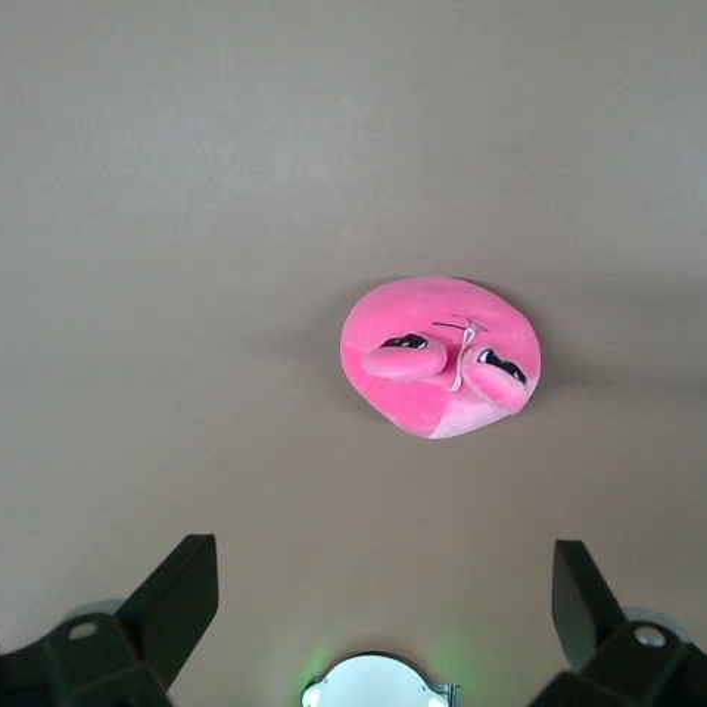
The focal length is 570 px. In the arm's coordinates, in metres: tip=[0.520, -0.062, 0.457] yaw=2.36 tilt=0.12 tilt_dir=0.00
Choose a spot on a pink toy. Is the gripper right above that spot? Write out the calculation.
Pink toy: pixel (441, 354)
Spot straight below the gripper: (440, 376)
Gap right in the image ≈ 0.002 m
Gap up in the image ≈ 0.019 m
Image right, in the arm's axes = (cos(yaw), sin(yaw)) = (cos(2.36), sin(2.36)) = (-0.710, 0.704)
Image up, in the arm's axes = (-sin(yaw), cos(yaw)) = (-0.704, -0.710)
Move = gap right × image right + gap up × image up = 0.002 × (-0.710, 0.704) + 0.019 × (-0.704, -0.710) = (-0.015, -0.012) m
Goal = tip + move = (0.520, -0.062) + (-0.015, -0.012) = (0.505, -0.074) m
Length of the move = √((-0.015)² + (-0.012)²) = 0.019 m
Lined up (within 0.02 m)? 0.019 < 0.02, so yes
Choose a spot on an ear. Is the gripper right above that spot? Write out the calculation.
Ear: pixel (411, 357)
Spot straight below the gripper: (440, 376)
Gap right in the image ≈ -0.019 m
Gap up in the image ≈ 0.019 m
Image right, in the arm's axes = (cos(yaw), sin(yaw)) = (cos(2.36), sin(2.36)) = (-0.710, 0.704)
Image up, in the arm's axes = (-sin(yaw), cos(yaw)) = (-0.704, -0.710)
Move = gap right × image right + gap up × image up = -0.019 × (-0.710, 0.704) + 0.019 × (-0.704, -0.710) = (0.000, -0.027) m
Goal = tip + move = (0.520, -0.062) + (0.000, -0.027) = (0.520, -0.089) m
Length of the move = √(0.000² + (-0.027)²) = 0.027 m
Lined up (within 0.02 m)? 0.027 ≥ 0.02, so no
